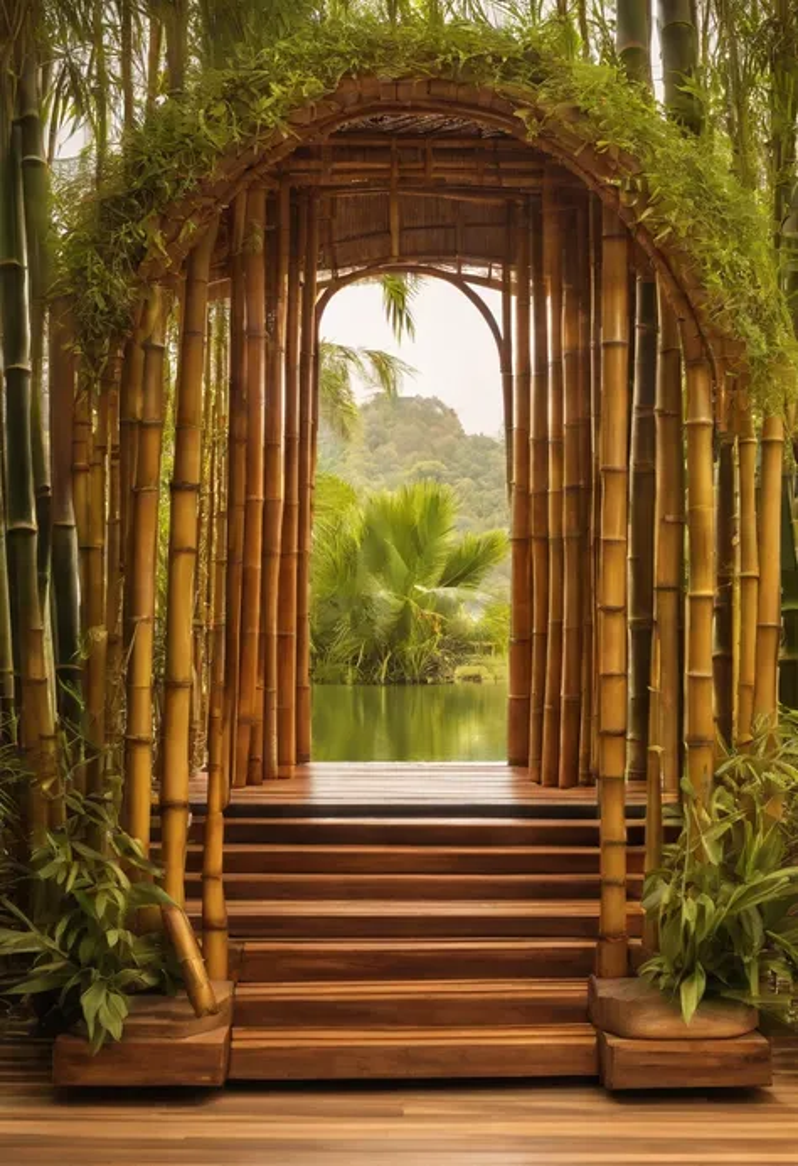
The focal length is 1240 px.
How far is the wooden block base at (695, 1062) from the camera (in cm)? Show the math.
Endpoints: (598, 1062), (772, 1061)
Physical size: about 36.9 cm
Apparent size = sqrt((772 - 598)^2 + (1062 - 1061)^2) = 174 px
Depth = focal length * physical size / apparent size = 1240 * 36.9 / 174 = 263.0 cm
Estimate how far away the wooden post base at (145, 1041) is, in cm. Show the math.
Endpoints: (55, 1039), (230, 1038)
Physical size: about 37.0 cm
Apparent size = sqrt((230 - 55)^2 + (1039 - 1038)^2) = 175 px
Depth = focal length * physical size / apparent size = 1240 * 37.0 / 175 = 262.2 cm
